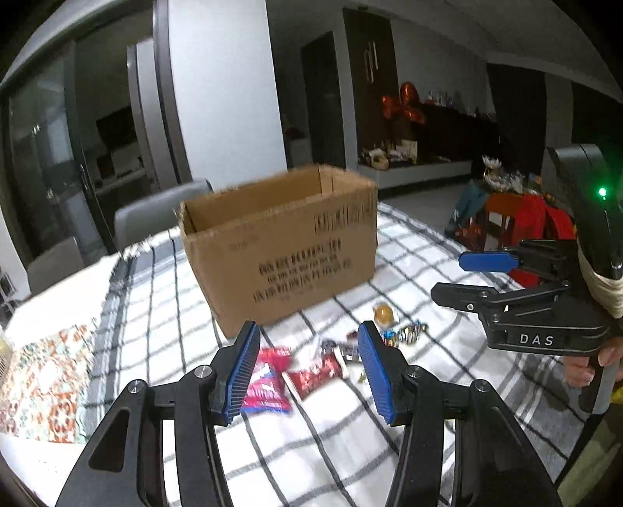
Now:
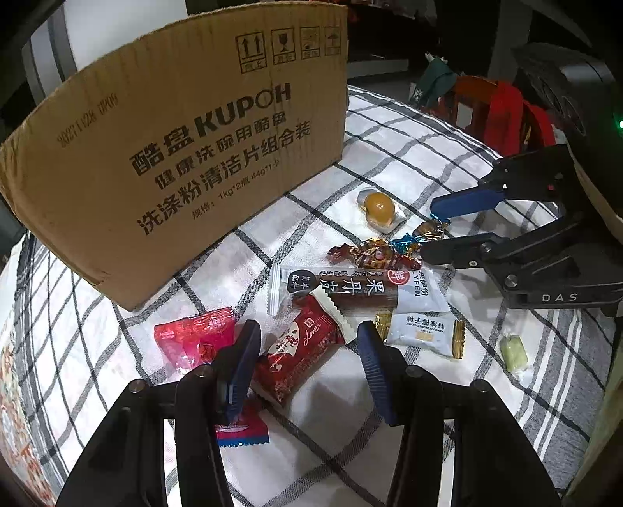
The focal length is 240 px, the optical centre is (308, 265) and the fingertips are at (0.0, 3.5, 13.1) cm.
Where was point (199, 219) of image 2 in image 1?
[283, 302]
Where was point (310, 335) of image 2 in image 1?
[326, 368]
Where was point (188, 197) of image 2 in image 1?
[280, 289]
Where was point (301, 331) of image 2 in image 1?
[323, 364]
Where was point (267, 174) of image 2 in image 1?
[323, 285]
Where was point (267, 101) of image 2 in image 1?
[327, 248]
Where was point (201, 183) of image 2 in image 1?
[288, 284]
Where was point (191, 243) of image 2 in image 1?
[274, 313]
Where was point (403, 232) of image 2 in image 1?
[393, 329]
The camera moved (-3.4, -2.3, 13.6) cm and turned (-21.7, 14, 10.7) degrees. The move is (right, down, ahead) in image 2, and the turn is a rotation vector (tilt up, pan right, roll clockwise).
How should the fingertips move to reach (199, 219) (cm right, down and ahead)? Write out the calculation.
In image 1: (283, 302)
Lens distortion: too large to triangulate
Estimated depth ≈ 14.4 cm
Right of the camera ≈ -7.2 cm
Down from the camera ≈ -3.0 cm
From the fingertips = (right, down, depth) - fingertips = (-7.2, -3.0, 14.4) - (0.0, 3.5, 13.1) = (-7.2, -6.5, 1.3) cm
Between the fingers? no
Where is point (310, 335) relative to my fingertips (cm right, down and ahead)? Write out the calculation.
In image 1: (326, 368)
Lens distortion: too large to triangulate
Estimated depth ≈ 11.8 cm
Right of the camera ≈ 0.1 cm
Down from the camera ≈ 3.6 cm
From the fingertips = (right, down, depth) - fingertips = (0.1, 3.6, 11.8) - (0.0, 3.5, 13.1) = (0.1, 0.1, -1.3) cm
Between the fingers? yes
